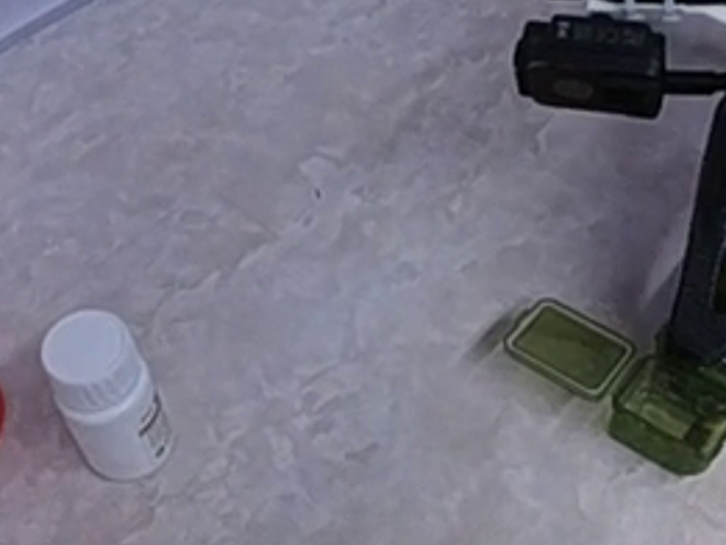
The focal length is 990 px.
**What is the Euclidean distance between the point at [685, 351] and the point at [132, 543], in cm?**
19.0

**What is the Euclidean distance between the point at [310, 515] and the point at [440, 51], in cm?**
25.8

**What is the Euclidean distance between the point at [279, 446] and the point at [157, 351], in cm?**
6.5

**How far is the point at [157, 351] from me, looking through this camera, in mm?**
369

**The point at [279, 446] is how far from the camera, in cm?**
33.8

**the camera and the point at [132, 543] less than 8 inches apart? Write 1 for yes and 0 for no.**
0

